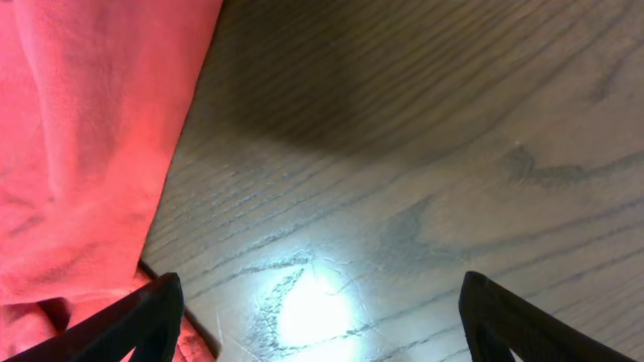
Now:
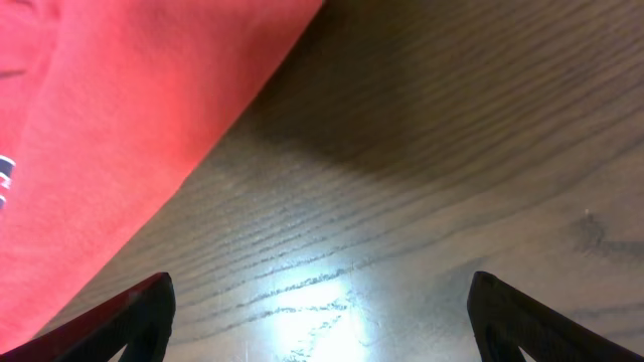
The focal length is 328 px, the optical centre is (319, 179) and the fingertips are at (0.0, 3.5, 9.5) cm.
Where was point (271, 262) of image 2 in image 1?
[230, 226]
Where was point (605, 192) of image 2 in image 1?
[531, 123]
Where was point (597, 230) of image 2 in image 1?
[528, 159]
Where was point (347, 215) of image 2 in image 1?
[297, 171]
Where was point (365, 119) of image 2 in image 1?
[303, 76]
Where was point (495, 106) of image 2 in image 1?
[424, 51]
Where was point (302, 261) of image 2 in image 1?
[260, 221]
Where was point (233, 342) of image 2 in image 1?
[203, 307]
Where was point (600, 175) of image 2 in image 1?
[525, 107]
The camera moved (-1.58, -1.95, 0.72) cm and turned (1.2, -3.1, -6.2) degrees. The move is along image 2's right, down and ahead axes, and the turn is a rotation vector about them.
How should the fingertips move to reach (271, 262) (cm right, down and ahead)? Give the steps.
Same point in image 1: (230, 226)
Lens distortion: small
Corrected for the turn = (230, 226) rotated by (-1.2, 3.1, 6.2) degrees = (244, 223)
Parallax in y = 223 - 262 = -39 px
Pixels from centre = 223 - 179 = 44 px
Depth = (focal length * move down - pixels from centre * move ahead) / parallax = (328 * (-1.95) - 44 * 0.72) / (-39) = (-639.6 - 31.68) / (-39) = -671.28 / (-39) = 17.2 cm
Right of the camera = (x - centre x) * depth / focal length = (271 - 319) * 17.2 / 328 = -2.5 cm
Down from the camera = (y - centre y) * depth / focal length = (262 - 179) * 17.2 / 328 = 4.4 cm
From the fingertips = (right, down, depth) - fingertips = (-2.5, 4.4, 17.2) - (0.0, 3.5, 9.5) = (-2.5, 0.9, 7.7) cm
Between the fingers? no
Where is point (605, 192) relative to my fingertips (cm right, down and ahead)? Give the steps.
Same point in image 1: (531, 123)
Lens distortion: small
Corrected for the turn = (531, 123) rotated by (-1.2, 3.1, 6.2) degrees = (561, 153)
Parallax in x = 561 - 605 = -44 px
Pixels from centre = 561 - 319 = 242 px
Depth = (focal length * move right - pixels from centre * move ahead) / parallax = (328 * (-1.58) - 242 * 0.72) / (-44) = (-518.24 - 174.24) / (-44) = -692.48 / (-44) = 15.7 cm
Right of the camera ≈ 13.9 cm
Down from the camera ≈ 0.6 cm
From the fingertips = (right, down, depth) - fingertips = (13.9, 0.6, 15.7) - (0.0, 3.5, 9.5) = (13.9, -2.9, 6.2) cm
Between the fingers? no
